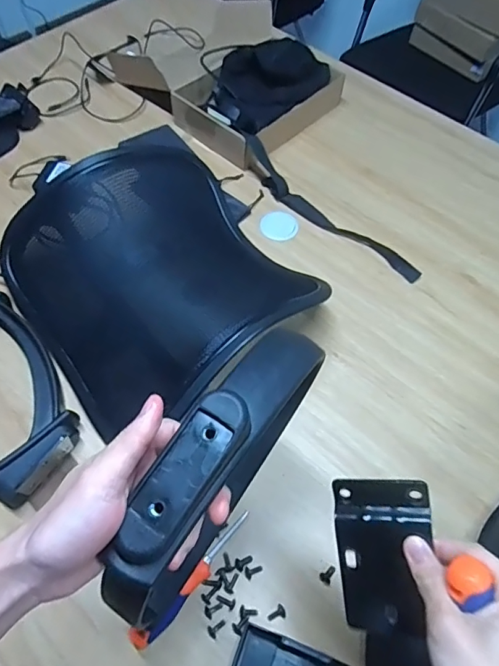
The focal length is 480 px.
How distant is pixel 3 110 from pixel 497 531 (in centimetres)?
108.8

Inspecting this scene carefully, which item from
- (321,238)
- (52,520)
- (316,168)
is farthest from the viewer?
(316,168)

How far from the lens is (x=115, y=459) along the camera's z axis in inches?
10.78

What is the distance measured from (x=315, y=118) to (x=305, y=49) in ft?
0.457

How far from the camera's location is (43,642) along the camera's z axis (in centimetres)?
51.5

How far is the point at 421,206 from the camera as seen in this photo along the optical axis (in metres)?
0.897

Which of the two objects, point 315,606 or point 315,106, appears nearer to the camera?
point 315,606

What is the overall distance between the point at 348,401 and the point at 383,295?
207 millimetres

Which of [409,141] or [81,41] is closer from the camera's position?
[409,141]

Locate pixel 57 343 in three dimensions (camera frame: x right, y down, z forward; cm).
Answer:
(-28.2, 1.5, 69.8)

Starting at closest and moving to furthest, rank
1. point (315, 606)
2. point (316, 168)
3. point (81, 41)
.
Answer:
1. point (315, 606)
2. point (316, 168)
3. point (81, 41)

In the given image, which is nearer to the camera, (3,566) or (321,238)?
(3,566)

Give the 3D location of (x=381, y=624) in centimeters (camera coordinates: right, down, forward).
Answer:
(15.2, 33.4, 54.5)

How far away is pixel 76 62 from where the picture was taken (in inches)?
44.01

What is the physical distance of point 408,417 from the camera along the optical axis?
69.5 cm

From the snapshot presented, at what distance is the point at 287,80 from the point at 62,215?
0.550 m

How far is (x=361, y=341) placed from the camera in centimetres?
75.3

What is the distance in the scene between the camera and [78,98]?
3.380 feet

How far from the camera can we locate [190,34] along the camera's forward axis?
113.2 cm

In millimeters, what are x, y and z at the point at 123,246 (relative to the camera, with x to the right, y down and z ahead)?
(-202, -138, 764)

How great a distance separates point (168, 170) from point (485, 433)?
0.637 meters

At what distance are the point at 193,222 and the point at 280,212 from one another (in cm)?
17.9

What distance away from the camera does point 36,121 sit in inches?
38.49
